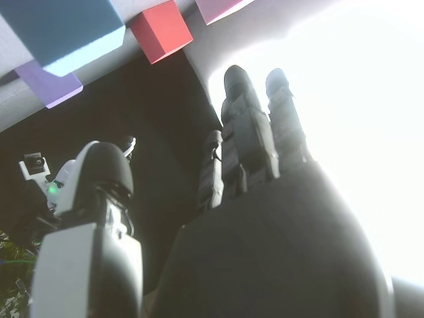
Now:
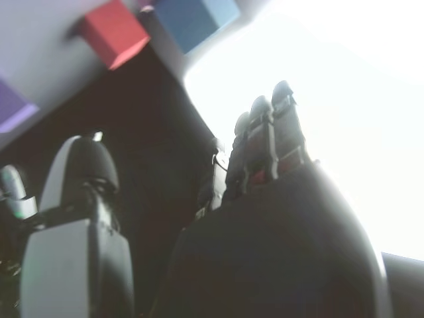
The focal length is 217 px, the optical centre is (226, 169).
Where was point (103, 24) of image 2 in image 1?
[155, 23]
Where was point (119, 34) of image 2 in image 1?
[168, 34]
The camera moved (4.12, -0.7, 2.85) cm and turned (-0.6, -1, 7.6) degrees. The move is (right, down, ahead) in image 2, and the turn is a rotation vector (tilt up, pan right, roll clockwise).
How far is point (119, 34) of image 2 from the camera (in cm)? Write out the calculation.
Same point in image 1: (168, 34)
Lens distortion: small
With the camera's turn undone = (168, 34) rotated by (0.6, 1, -7.6) degrees = (154, 40)
Parallax in x = 154 - 119 = 35 px
Pixels from centre = 154 - 226 = -72 px
Depth = (focal length * move right - pixels from centre * move ahead) / parallax = (217 * 4.12 - (-72) * 2.85) / 35 = (894.04 - (-205.2)) / 35 = 1099.24 / 35 = 31.4 cm
